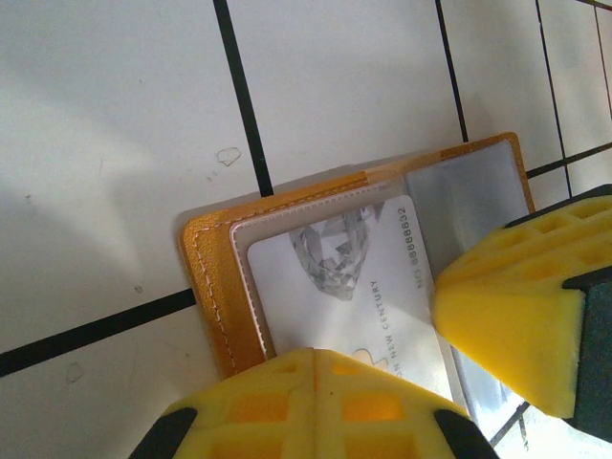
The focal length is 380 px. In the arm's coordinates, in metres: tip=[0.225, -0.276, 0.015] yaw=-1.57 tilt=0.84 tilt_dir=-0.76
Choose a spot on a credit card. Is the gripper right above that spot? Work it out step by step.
Credit card: pixel (373, 306)
Where the gripper would land: (292, 363)
Error right in the picture ~ 0.021 m
Error up in the picture ~ 0.014 m
Picture right, in the arm's axes = (cos(yaw), sin(yaw)) = (cos(-1.57), sin(-1.57)) = (0.001, -1.000)
Picture up, in the arm's axes = (-sin(yaw), cos(yaw)) = (1.000, 0.001)
Move = error right * picture right + error up * picture up = 0.021 * (0.001, -1.000) + 0.014 * (1.000, 0.001) = (0.014, -0.021) m
New position = tip + move = (0.225, -0.276) + (0.014, -0.021) = (0.239, -0.297) m
Distance to move = sqrt(0.014**2 + (-0.021)**2) = 0.025 m
Lined up (within 0.02 m)? 0.025 >= 0.02, so no
